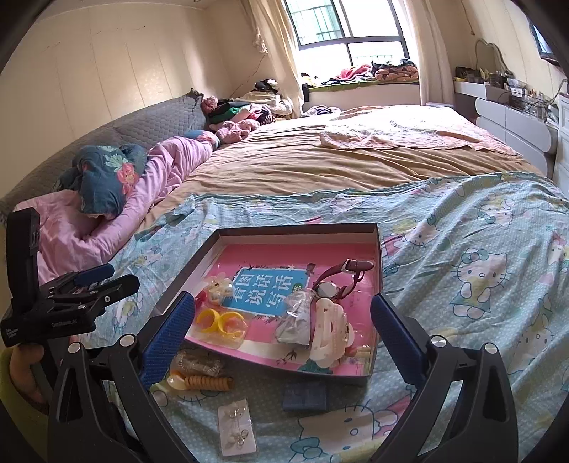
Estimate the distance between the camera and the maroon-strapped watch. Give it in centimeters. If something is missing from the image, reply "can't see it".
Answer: The camera is separated from the maroon-strapped watch by 28.8 cm.
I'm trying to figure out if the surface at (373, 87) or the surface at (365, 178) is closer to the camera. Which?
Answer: Comparing the surface at (373, 87) and the surface at (365, 178), the smaller distance from the camera belongs to the surface at (365, 178).
